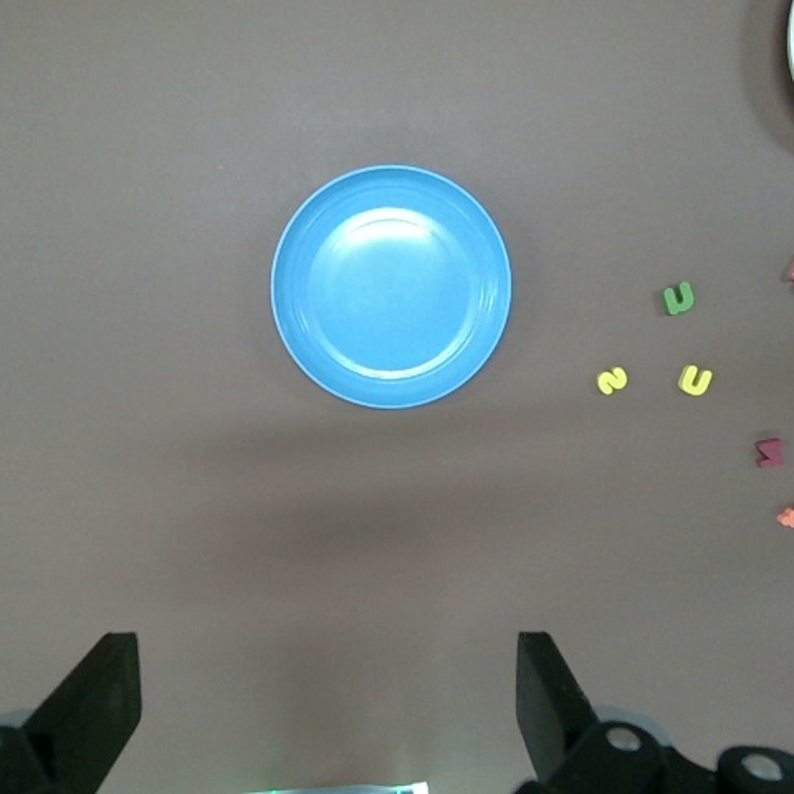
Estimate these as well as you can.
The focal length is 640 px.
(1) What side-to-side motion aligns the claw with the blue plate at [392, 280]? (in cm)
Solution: 2.8 centimetres to the right
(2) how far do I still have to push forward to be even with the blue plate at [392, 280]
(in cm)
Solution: About 39.1 centimetres
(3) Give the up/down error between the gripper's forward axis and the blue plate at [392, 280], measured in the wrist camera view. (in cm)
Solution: 13.3 centimetres up
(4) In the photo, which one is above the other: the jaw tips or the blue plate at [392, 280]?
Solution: The blue plate at [392, 280]
